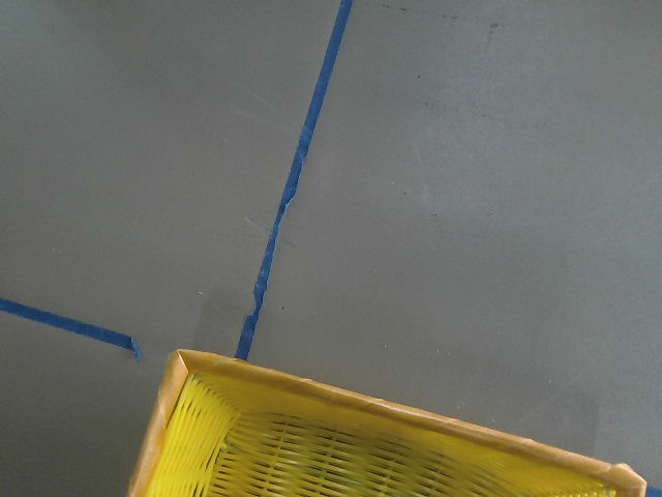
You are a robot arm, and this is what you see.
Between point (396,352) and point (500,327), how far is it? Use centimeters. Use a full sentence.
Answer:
The real-world distance between point (500,327) and point (396,352) is approximately 7.8 centimetres.
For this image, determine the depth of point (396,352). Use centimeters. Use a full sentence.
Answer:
From the viewpoint of this photo, point (396,352) is 35.7 centimetres away.
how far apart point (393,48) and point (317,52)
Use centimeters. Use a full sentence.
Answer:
The distance separating point (393,48) and point (317,52) is roughly 6.5 centimetres.
